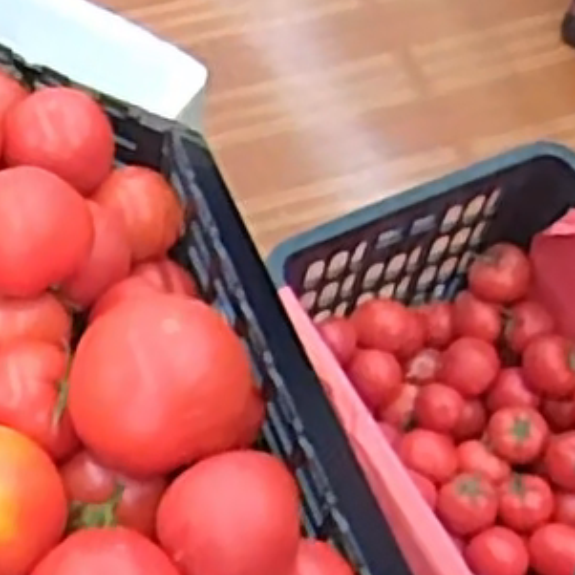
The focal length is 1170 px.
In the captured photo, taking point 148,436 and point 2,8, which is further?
point 2,8

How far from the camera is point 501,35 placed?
195.3 centimetres

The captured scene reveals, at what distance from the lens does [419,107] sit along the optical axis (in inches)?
72.99

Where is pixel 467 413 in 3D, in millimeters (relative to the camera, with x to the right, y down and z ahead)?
(177, 126, 1177)

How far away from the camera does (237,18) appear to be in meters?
1.906

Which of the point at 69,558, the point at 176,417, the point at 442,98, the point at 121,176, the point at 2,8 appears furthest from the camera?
the point at 442,98

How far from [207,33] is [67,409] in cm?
143.6

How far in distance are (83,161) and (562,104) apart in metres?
1.421

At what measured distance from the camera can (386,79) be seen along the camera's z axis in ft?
6.136

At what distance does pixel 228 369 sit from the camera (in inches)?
19.89

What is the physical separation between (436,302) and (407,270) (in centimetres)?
10.0

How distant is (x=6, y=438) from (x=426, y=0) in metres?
1.634

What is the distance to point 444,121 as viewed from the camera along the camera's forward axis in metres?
1.847

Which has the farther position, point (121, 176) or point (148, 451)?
point (121, 176)

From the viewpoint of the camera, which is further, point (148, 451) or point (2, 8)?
point (2, 8)

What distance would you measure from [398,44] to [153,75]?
0.607 metres

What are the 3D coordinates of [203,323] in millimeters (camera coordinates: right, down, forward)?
(-37, 16, 511)

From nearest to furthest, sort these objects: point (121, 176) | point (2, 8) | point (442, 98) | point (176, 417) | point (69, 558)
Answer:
point (69, 558), point (176, 417), point (121, 176), point (2, 8), point (442, 98)

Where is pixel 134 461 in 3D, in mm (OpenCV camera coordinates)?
(-66, 75, 501)

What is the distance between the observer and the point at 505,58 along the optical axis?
1.930 meters

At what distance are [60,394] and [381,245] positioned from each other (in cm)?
61.5

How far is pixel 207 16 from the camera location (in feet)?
6.232

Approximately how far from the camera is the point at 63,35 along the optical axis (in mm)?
1407
